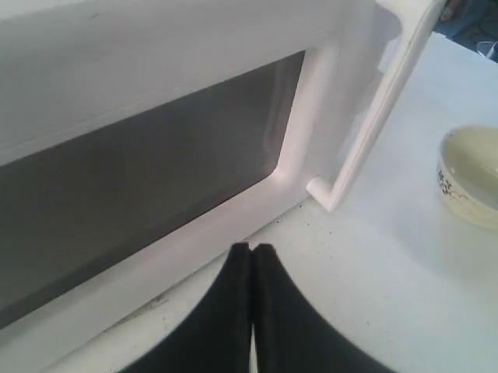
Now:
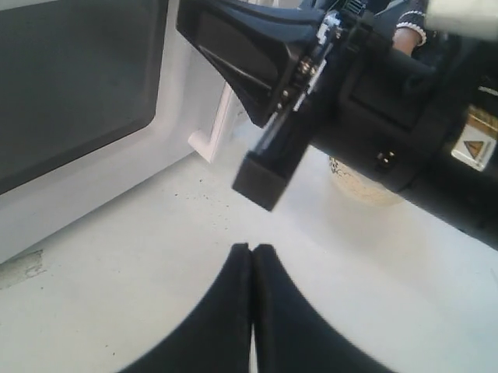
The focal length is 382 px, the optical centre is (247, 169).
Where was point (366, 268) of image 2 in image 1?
[491, 302]
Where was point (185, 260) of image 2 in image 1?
hidden
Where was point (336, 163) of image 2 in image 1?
[449, 184]
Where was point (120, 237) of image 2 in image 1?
hidden
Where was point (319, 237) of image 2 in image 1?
[433, 267]
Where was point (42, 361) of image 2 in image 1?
out of view
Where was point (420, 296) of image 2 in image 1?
out of view
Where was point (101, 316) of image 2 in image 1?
hidden
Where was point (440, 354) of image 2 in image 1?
out of view
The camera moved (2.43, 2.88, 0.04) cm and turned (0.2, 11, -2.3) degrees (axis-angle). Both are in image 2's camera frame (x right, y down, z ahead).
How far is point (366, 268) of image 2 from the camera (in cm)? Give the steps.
Match in image 1: (491, 302)
Lens distortion: small
Without the rotation = (491, 302) rotated by (-0.2, -11, 2.3) degrees = (393, 298)
Disparity in y = 298 - 268 = 30 px
Pixels from centre = 298 - 169 = 129 px
Depth = (focal length * move down - pixels from centre * move ahead) / disparity = (382 * 2.88 - 129 * 0.04) / 30 = (1100.16 - 5.16) / 30 = 1095 / 30 = 36.5 cm
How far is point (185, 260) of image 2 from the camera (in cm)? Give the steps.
Match in image 1: hidden, so can't triangulate
Depth by eye ~ 32.2 cm
